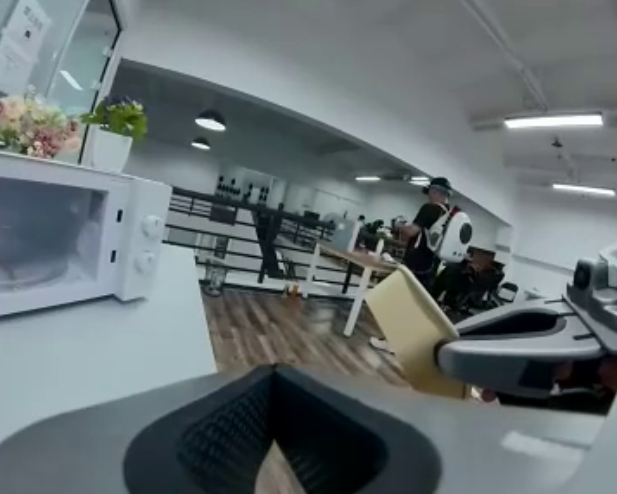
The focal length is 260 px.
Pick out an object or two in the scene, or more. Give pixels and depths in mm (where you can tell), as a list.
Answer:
- white microwave (21, 247)
- container (415, 327): 186 mm

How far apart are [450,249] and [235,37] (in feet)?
9.44

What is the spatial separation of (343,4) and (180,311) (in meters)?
3.78

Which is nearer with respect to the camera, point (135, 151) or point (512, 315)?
point (512, 315)

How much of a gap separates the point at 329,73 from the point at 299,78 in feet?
1.33

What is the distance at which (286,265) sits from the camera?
3412 mm

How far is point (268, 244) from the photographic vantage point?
130.47 inches

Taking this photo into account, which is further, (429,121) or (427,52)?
(429,121)

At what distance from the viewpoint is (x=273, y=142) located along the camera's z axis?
149.13 inches

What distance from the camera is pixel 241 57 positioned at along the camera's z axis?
7.429ft

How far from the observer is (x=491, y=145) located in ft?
14.92

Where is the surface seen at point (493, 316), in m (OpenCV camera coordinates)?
(0.141, 0.053, 0.178)

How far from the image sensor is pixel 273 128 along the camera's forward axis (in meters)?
3.74

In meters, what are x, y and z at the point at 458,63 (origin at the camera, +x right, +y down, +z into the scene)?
(2.201, -2.557, 3.015)

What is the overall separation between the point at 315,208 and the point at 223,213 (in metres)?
1.67

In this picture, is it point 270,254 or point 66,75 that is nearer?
point 66,75

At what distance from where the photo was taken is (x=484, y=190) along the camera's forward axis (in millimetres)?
4713

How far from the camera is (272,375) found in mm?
99
